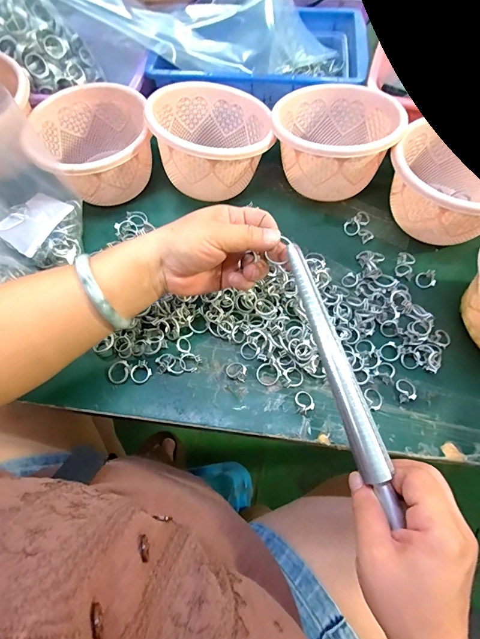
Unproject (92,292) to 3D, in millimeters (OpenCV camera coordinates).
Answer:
(-112, -20, 259)

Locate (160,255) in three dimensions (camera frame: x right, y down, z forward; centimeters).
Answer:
(-6.3, -5.1, 27.2)

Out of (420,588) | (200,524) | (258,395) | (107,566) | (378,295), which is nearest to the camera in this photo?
(107,566)

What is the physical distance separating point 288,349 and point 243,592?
0.644 feet

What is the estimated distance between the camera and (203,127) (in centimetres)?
46.7

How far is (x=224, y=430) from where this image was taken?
319 millimetres

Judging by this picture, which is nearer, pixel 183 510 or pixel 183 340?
pixel 183 510

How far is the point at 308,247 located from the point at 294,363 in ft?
0.511

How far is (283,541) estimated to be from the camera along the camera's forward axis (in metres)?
0.411

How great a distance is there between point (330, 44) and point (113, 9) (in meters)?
0.331

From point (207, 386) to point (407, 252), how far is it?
0.285m

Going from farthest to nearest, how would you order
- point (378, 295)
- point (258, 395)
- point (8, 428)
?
1. point (8, 428)
2. point (378, 295)
3. point (258, 395)

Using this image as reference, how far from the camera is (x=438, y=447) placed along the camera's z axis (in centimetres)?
30.4

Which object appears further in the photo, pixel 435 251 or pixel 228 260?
pixel 435 251

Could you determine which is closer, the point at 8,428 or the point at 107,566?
the point at 107,566

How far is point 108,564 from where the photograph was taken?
0.509 feet

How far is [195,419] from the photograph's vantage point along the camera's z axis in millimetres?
324

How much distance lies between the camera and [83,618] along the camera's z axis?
0.126 metres

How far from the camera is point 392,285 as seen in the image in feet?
1.227

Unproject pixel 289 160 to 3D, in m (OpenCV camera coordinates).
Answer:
(0.059, -0.190, 0.407)

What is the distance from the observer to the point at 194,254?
0.865 feet

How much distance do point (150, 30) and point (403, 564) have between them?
0.699m

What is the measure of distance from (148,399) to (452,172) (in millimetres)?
458
